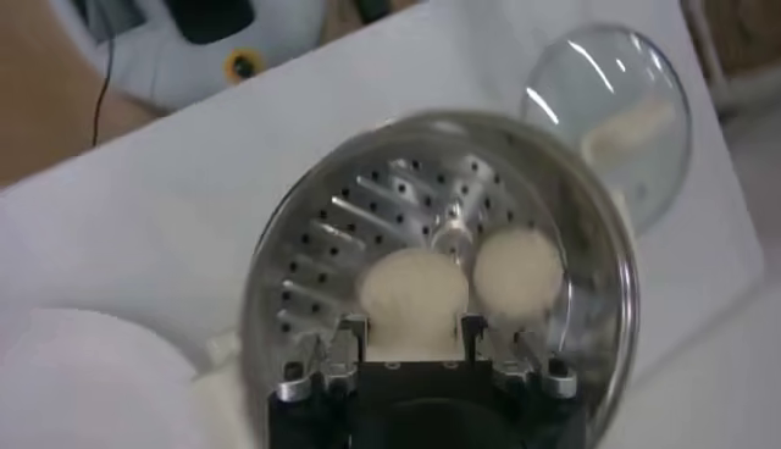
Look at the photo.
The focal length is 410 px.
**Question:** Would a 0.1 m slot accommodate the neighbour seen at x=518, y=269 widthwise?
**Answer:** Yep.

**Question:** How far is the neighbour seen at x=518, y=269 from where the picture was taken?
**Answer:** 12.5 in.

